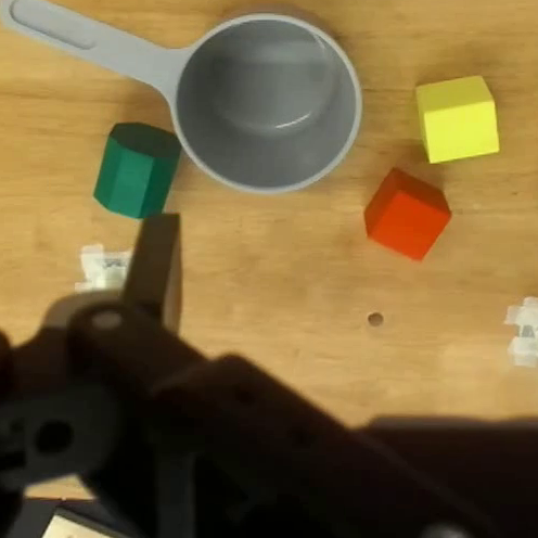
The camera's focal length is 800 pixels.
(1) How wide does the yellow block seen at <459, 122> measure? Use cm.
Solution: I'd say 3.6 cm.
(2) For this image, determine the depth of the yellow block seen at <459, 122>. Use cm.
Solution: Roughly 38.6 cm from the viewpoint.
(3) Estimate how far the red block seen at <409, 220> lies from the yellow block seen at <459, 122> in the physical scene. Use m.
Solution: Roughly 0.057 m in a straight line.
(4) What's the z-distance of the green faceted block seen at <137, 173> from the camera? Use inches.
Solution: Close to 15.7 in.
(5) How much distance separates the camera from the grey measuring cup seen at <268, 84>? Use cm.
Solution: It's roughly 41.3 cm from the lens.
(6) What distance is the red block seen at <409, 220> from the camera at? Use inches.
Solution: Around 16.0 in.
